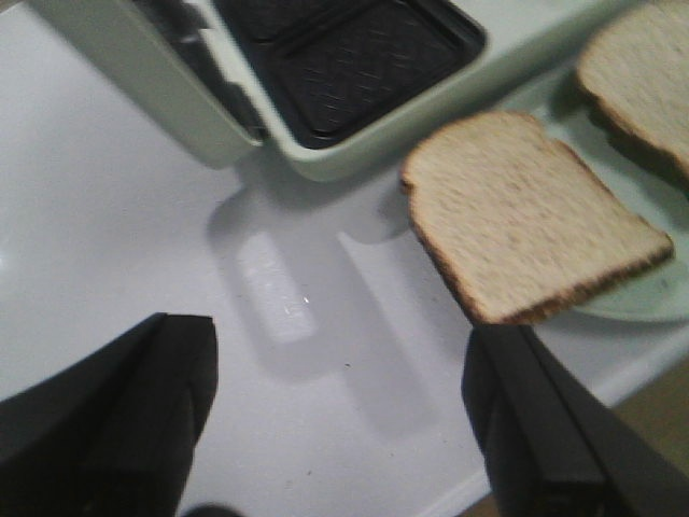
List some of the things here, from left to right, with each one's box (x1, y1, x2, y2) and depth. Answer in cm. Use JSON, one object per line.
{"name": "bread slice", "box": [402, 112, 674, 324], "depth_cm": 28.7}
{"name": "light green plate", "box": [501, 66, 689, 321], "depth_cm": 27.2}
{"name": "bread slice", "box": [577, 0, 689, 186], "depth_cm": 31.3}

